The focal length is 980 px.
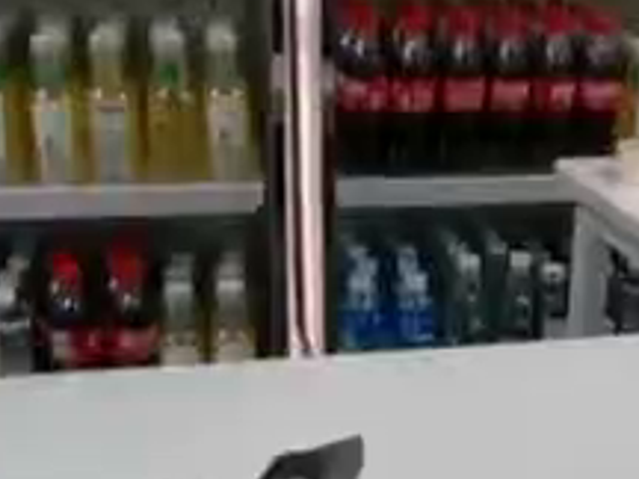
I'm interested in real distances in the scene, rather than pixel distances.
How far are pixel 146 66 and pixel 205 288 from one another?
32.7 centimetres

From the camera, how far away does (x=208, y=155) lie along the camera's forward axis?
1388 mm

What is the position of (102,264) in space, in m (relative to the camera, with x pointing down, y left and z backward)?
(0.036, 0.296, -1.489)

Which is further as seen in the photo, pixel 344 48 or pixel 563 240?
pixel 563 240

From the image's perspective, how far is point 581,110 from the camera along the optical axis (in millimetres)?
1430

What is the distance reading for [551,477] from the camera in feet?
1.678

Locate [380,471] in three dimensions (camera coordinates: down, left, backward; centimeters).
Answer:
(12.4, -3.4, -52.7)

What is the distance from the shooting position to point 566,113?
4.689ft

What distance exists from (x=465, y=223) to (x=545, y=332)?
239 millimetres

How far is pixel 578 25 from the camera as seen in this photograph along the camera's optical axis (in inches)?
56.27

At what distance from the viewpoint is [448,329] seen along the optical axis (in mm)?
1482

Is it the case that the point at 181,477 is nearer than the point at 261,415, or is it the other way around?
the point at 181,477

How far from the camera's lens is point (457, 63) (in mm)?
1399

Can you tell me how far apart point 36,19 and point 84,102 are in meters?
0.171

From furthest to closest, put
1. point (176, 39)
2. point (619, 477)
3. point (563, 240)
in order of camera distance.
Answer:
point (563, 240) > point (176, 39) > point (619, 477)

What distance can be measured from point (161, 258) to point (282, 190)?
30.7 centimetres

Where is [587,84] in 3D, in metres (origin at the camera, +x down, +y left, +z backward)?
(-0.231, -0.396, -1.414)

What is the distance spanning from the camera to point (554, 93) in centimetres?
140.6

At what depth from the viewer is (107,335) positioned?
4.675 feet

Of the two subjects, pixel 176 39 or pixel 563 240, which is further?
pixel 563 240

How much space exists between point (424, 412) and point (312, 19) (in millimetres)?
727

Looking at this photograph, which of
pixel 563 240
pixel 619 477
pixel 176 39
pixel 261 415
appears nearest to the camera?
pixel 619 477

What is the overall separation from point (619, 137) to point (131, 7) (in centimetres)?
80.4
